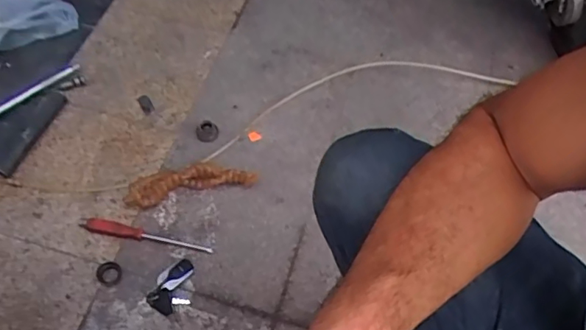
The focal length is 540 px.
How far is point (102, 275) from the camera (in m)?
0.890
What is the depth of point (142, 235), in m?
0.933
